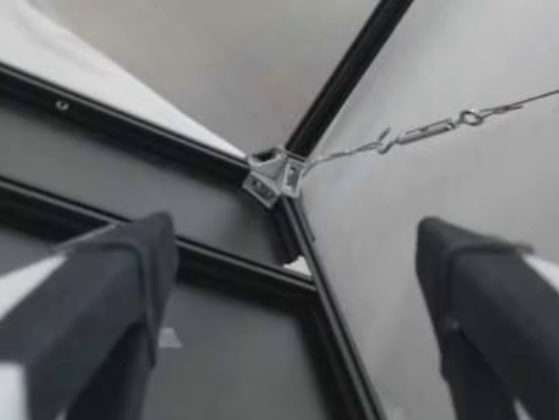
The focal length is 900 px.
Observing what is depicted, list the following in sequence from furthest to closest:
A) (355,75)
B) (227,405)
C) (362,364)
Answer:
1. (355,75)
2. (362,364)
3. (227,405)

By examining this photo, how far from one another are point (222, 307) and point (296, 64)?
288mm

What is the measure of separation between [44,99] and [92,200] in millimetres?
123

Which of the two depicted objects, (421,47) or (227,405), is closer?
(227,405)

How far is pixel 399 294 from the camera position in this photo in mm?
705

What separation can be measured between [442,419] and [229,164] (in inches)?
13.70

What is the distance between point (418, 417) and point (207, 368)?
157mm

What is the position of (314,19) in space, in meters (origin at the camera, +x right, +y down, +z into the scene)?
(0.033, -0.180, 0.857)

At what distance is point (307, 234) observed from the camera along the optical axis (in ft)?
2.72

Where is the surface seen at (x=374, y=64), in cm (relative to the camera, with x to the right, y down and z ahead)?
(8.8, -13.6, 84.2)

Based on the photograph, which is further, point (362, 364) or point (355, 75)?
point (355, 75)

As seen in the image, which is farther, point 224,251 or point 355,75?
point 355,75

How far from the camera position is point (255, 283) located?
737 millimetres

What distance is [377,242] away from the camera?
2.466ft

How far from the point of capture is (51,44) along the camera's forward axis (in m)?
0.87

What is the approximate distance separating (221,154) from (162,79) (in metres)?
0.11

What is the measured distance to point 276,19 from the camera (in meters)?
0.87

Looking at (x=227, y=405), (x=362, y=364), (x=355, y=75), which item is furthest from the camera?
(x=355, y=75)

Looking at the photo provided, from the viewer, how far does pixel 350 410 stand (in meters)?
0.66

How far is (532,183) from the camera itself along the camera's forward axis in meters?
0.62

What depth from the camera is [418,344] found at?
2.196ft

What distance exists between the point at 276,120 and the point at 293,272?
0.19m

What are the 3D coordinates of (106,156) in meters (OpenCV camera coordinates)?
(-0.146, -0.045, 0.769)
